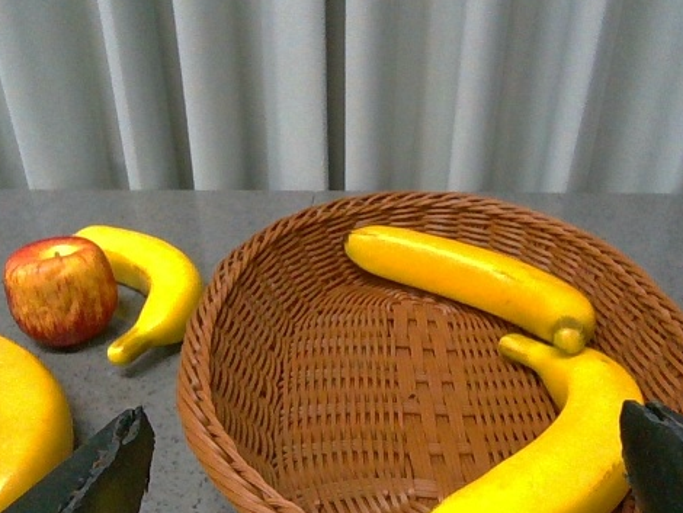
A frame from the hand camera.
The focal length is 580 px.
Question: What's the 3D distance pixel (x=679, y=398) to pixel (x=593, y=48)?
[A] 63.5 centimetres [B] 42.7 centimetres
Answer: [B]

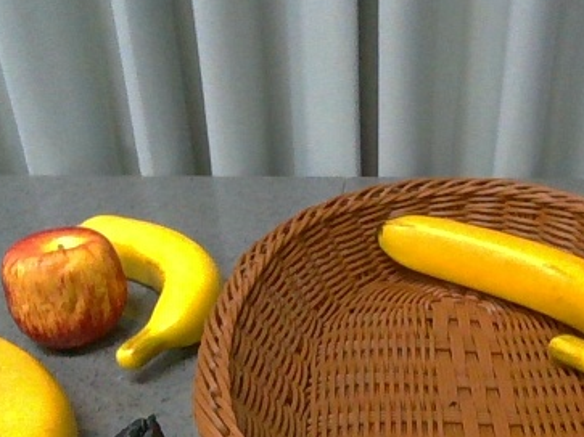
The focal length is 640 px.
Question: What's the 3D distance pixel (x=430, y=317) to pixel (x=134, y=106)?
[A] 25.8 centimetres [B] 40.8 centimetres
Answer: [B]

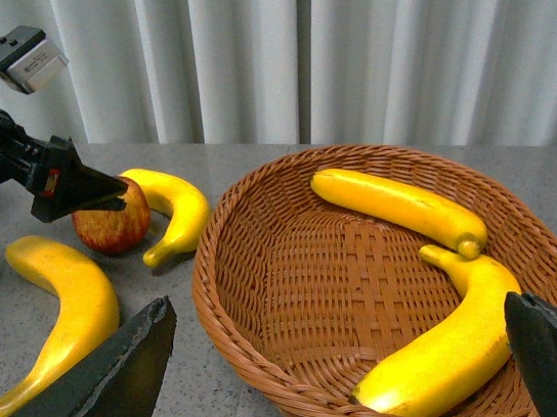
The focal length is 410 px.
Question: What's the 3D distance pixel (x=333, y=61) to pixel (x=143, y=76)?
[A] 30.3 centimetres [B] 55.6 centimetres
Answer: [A]

